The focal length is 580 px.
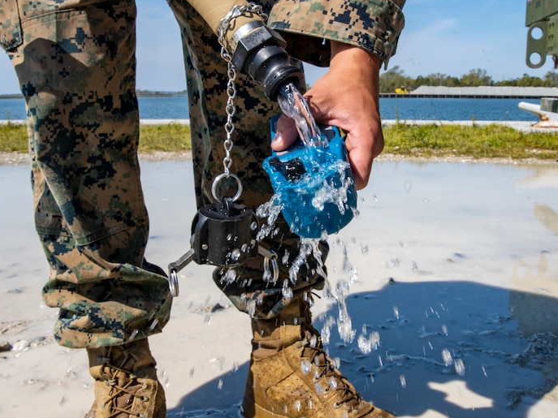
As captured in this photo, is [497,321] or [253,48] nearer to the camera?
[253,48]

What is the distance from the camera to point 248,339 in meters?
1.95

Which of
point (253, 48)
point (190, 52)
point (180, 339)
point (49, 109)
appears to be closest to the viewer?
point (253, 48)

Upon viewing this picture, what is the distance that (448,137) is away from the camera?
6801 millimetres

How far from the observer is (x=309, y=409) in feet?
4.67

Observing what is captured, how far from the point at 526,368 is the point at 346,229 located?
155 cm

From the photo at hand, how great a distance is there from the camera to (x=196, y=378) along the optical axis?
1728 millimetres

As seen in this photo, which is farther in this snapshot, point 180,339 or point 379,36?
point 180,339

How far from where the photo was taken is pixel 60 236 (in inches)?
53.5

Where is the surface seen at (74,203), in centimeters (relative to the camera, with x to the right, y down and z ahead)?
(-46, -1, 134)

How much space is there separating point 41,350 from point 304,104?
1.43 metres

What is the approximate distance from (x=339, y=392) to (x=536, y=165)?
4.54 metres

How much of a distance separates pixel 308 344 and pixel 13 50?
3.28ft

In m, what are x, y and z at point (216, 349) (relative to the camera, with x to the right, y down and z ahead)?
(-0.20, 0.45, 1.88)

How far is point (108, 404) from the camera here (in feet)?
4.47

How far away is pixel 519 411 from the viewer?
150 cm

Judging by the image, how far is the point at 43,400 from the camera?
5.28ft

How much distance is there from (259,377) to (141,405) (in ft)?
0.98

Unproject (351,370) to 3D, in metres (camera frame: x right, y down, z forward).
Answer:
(0.22, 0.48, 1.73)

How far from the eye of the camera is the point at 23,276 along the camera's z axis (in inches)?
99.4

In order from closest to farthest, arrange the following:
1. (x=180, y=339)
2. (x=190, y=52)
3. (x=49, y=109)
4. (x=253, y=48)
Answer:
(x=253, y=48) → (x=49, y=109) → (x=190, y=52) → (x=180, y=339)

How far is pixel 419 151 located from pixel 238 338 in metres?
4.48

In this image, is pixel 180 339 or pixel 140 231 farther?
pixel 180 339
